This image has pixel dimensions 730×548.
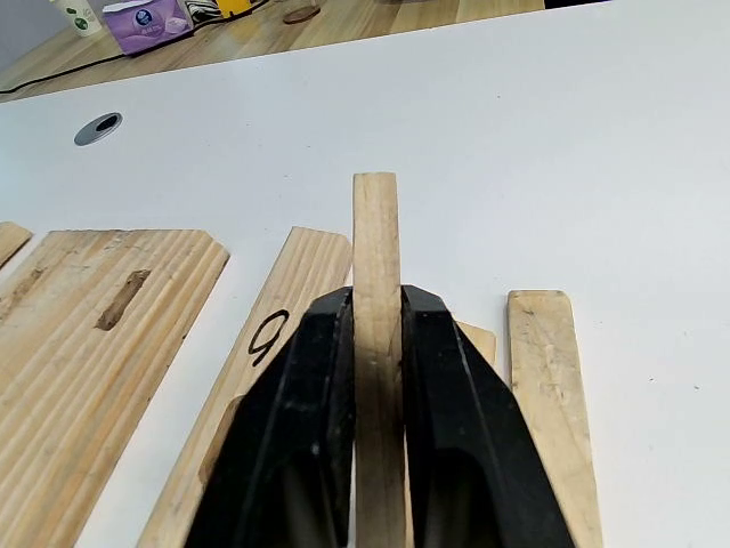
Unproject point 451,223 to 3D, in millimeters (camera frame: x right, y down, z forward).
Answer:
(47, -38, 205)

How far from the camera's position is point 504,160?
227mm

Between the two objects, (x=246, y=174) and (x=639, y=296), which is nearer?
(x=639, y=296)

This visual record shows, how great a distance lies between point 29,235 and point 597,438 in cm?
42.9

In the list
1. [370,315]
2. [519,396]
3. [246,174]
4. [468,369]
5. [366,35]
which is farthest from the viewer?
[366,35]

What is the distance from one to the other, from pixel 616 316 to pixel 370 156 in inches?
7.47

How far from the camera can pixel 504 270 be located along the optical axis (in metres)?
0.178

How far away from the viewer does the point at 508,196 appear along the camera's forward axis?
0.679 ft

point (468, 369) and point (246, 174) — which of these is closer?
point (468, 369)

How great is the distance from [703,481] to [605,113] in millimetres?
221

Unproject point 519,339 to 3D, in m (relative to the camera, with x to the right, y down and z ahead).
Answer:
(0.062, 0.022, 0.145)

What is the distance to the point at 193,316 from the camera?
0.198 metres

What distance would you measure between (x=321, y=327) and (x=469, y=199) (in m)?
0.165

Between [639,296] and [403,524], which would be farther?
[639,296]

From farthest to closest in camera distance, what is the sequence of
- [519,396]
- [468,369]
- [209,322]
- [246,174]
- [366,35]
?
[366,35], [246,174], [209,322], [519,396], [468,369]

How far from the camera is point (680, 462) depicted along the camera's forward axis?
117 millimetres

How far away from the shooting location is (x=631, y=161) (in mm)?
202

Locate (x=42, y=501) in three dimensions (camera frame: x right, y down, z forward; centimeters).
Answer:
(-13.3, 8.7, 13.7)

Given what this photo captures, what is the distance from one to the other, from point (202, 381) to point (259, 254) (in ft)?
0.282

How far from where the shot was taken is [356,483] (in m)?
0.083

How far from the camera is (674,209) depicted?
177mm

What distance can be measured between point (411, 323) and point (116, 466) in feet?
0.549

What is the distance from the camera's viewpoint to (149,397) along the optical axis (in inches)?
6.84
